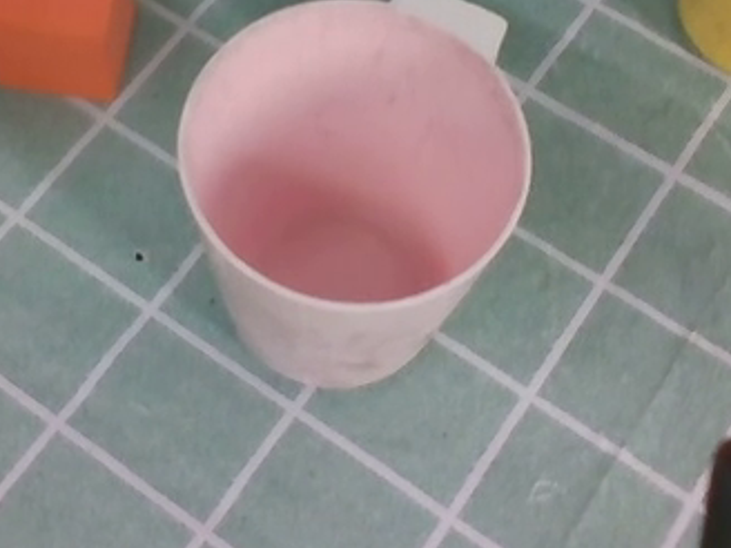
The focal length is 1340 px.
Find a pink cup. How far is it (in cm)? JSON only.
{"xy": [353, 137], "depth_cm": 36.1}
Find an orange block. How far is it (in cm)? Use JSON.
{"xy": [56, 7], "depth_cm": 38.1}
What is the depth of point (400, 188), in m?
0.373
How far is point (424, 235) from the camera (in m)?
0.376
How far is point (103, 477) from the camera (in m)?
0.360
